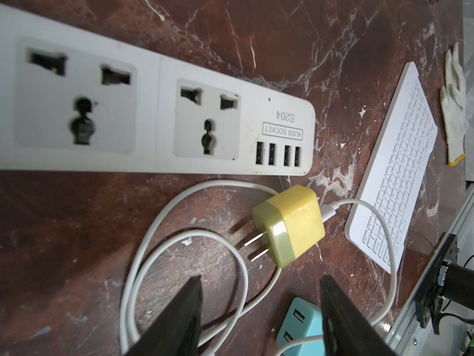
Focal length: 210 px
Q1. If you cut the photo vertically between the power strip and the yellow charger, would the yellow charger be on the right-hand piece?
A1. yes

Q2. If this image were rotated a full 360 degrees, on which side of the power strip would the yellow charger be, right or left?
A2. right

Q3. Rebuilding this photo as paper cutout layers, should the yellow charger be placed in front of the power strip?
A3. no

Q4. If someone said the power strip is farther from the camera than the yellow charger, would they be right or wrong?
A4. wrong

